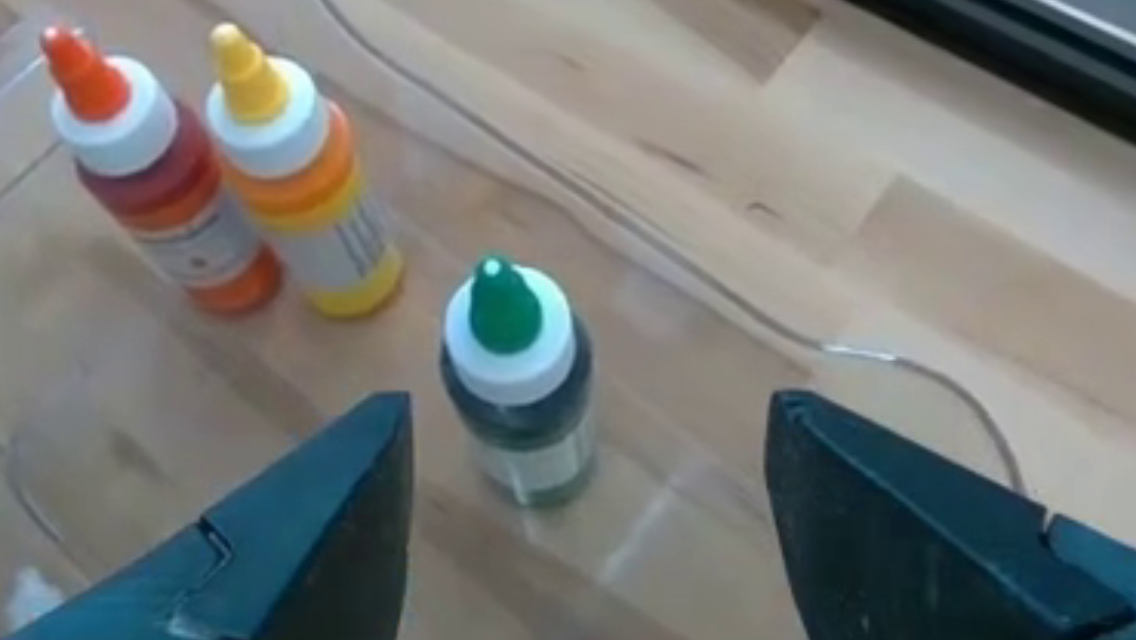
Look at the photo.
1. Before I do anything, I need to know how wide the yellow bottle at pixel column 284, row 136 is. (Unit: millimetres) Roughly is fine.
32
2. Estimate, in the real 3D scene, the distance from the orange bottle at pixel column 140, row 146 to the yellow bottle at pixel column 284, row 136. (Unit: millimetres) Roughly is fine.
40
